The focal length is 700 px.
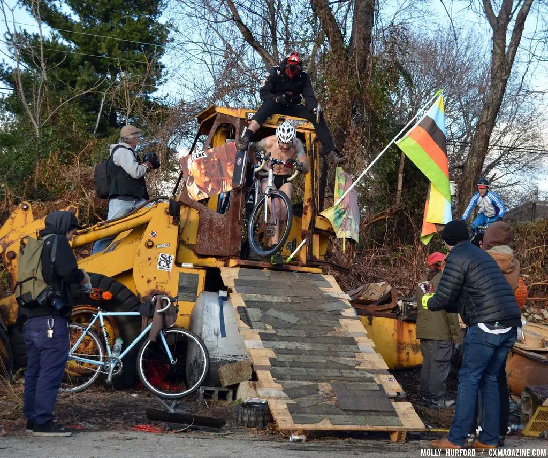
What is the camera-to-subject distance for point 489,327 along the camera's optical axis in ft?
19.3

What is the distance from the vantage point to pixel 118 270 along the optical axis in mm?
8469

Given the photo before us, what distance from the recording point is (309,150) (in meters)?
9.00

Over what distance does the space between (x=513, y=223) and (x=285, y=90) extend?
37.6 ft

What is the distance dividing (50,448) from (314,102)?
17.9ft

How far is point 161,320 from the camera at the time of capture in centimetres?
767

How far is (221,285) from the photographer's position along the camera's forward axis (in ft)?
29.3

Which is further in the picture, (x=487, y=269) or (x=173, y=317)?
(x=173, y=317)

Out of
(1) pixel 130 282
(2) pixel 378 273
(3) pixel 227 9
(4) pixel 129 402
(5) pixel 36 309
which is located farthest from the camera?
(3) pixel 227 9

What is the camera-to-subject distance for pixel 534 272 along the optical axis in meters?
15.5

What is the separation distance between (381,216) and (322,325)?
28.3ft

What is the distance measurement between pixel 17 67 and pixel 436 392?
13278mm

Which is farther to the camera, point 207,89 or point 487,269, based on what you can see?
point 207,89

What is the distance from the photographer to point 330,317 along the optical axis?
7.74m

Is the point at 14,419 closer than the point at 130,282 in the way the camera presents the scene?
Yes

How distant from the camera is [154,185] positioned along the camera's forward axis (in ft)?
50.9

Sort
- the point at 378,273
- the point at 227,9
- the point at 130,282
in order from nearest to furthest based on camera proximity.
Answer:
the point at 130,282
the point at 378,273
the point at 227,9

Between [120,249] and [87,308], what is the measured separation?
2.98 feet

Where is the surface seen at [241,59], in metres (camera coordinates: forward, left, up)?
(18.67, 0.88, 4.56)

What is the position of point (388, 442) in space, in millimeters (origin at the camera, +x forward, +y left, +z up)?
(6250, -1030, -1916)

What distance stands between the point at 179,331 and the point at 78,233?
70.0 inches

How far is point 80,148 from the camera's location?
51.1ft

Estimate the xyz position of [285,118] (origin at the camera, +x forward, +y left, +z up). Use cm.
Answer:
(916, -15, 145)
